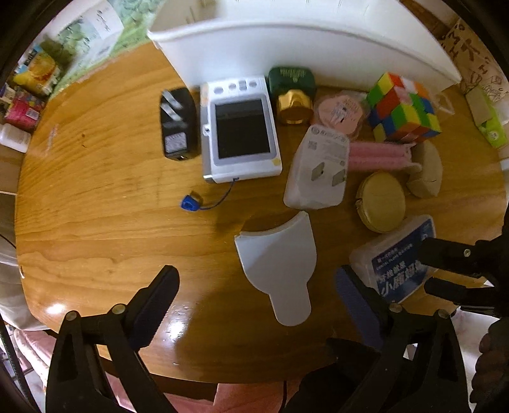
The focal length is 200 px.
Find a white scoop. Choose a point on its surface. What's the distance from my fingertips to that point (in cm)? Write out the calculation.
Where the fingertips would meet: pixel (255, 263), depth ≈ 13.1 cm
White scoop: pixel (278, 258), depth ≈ 13.2 cm
Ahead = object depth - fingertip depth = 13.2 - 13.1 = 0.1 cm
Right of the fingertips ≈ 1.6 cm
Down from the fingertips ≈ -0.3 cm
Total distance = √(ahead² + right² + down²) = √(0.1² + 1.6² + (-0.3)²) = 1.6 cm
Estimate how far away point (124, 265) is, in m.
0.151
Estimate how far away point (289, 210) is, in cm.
15.5
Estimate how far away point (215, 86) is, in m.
0.135
